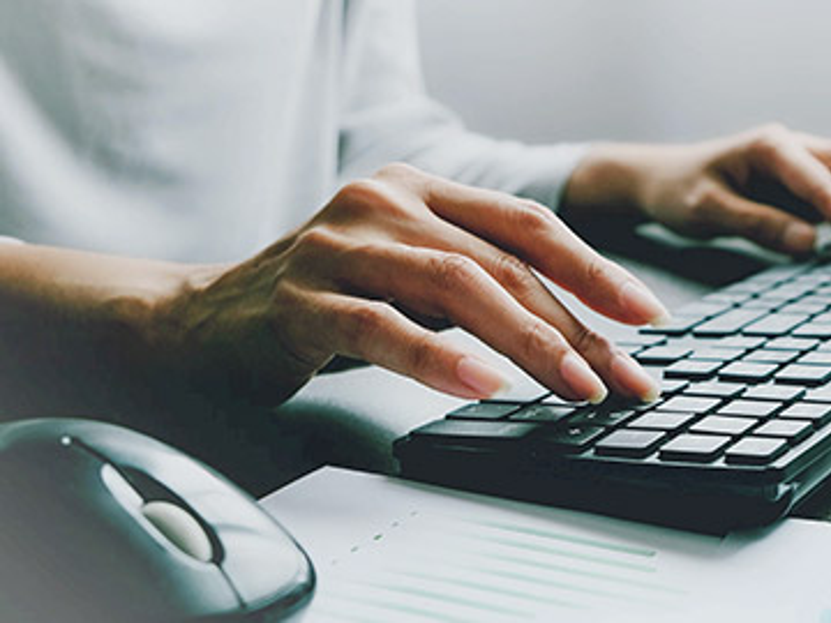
How far from the camera would you say the keycap at (476,432) is, in cm? Format: JSON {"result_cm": 63.5}
Give me a length estimate for the keycap at (476,432). Report lengths in cm. Format: JSON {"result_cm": 4.2}
How much distance separates the camera from the keyboard at (755,381), in cm? Format: JSON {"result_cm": 67.3}
